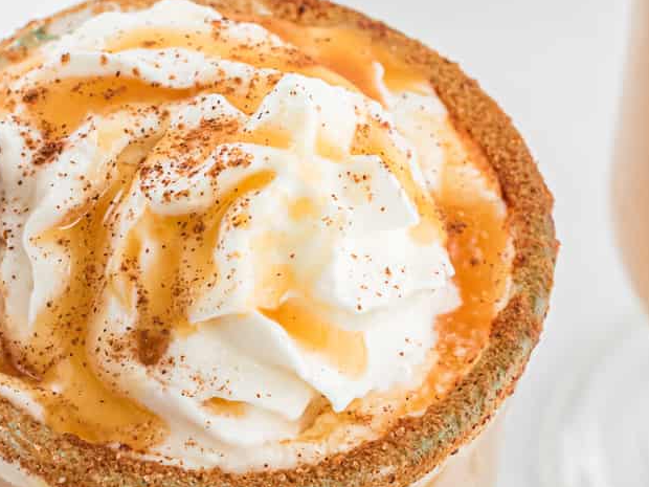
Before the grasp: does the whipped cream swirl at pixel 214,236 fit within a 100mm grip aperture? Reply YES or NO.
YES
